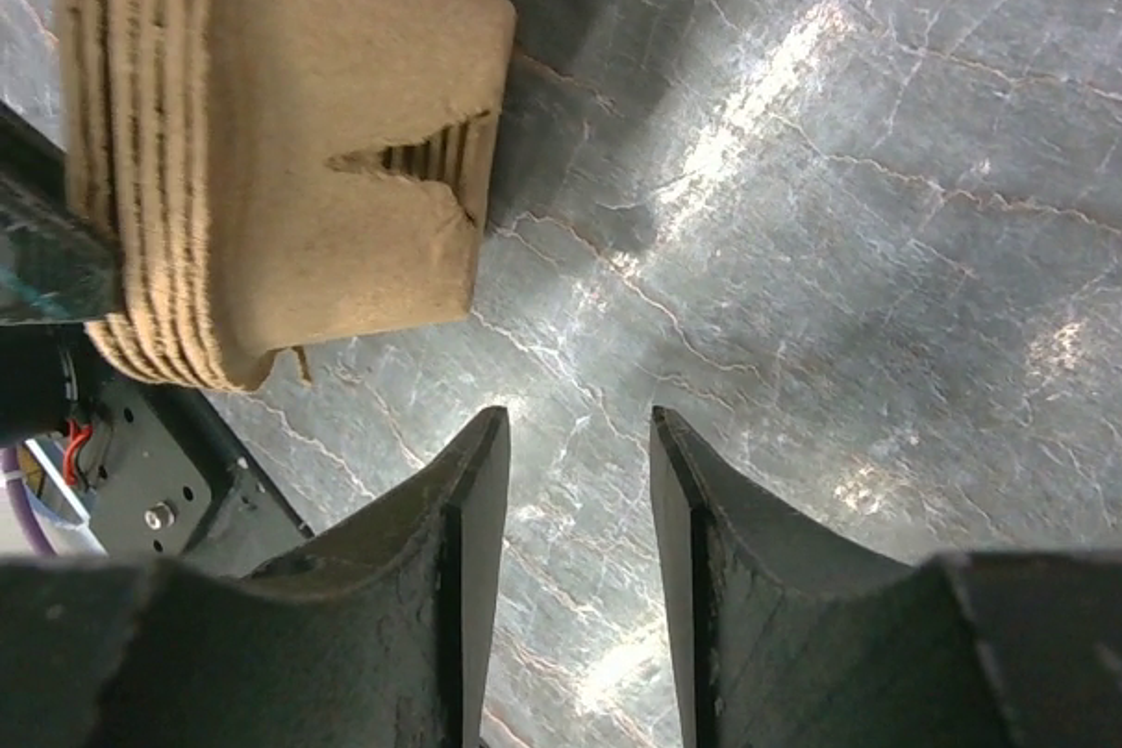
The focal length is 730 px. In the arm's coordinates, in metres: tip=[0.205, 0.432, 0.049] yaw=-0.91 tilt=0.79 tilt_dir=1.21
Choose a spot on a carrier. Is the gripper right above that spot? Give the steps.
Carrier: pixel (280, 158)
Spot straight below the gripper: (648, 378)
Error right in the image ~ -0.032 m
Error up in the image ~ 0.054 m
Image right, in the arm's axes = (cos(yaw), sin(yaw)) = (cos(-0.91), sin(-0.91)) = (0.614, -0.790)
Image up, in the arm's axes = (-sin(yaw), cos(yaw)) = (0.790, 0.614)
Move = error right * image right + error up * image up = -0.032 * (0.614, -0.790) + 0.054 * (0.790, 0.614) = (0.023, 0.058) m
Target = tip + move = (0.205, 0.432) + (0.023, 0.058) = (0.228, 0.490) m
Distance to move = sqrt(0.023**2 + 0.058**2) = 0.062 m
Lined up (within 0.02 m)? 0.062 >= 0.02, so no
